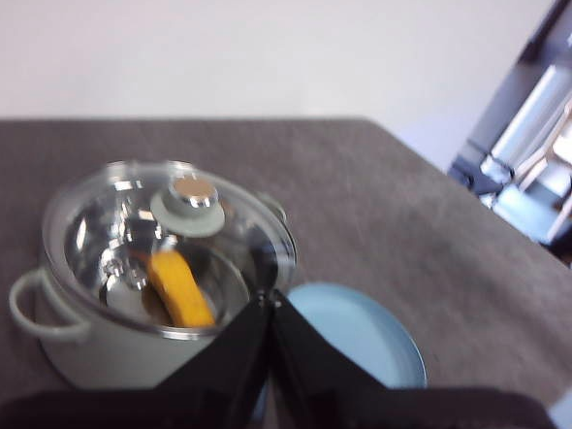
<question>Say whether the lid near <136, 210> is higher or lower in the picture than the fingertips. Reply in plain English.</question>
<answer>In the picture, the lid near <136, 210> appears higher than the fingertips.</answer>
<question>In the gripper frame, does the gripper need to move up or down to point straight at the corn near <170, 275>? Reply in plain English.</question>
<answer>To aim directly at the corn near <170, 275>, the end effector must shift, in its own frame, down.</answer>
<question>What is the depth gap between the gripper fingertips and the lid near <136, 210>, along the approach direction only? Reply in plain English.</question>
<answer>Along the tool axis, the lid near <136, 210> sits beyond the tool tip by 34.9 centimeters.</answer>
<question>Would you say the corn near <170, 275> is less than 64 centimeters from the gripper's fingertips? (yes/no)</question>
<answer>Yes.</answer>
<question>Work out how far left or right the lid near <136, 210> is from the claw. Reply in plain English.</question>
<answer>Laterally, the lid near <136, 210> lies away from the gripper tips by 14.9 centimeters left.</answer>
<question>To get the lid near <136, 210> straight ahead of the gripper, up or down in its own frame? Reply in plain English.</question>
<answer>For pointing at the lid near <136, 210>, the required vertical shift in the gripper's own frame is down.</answer>
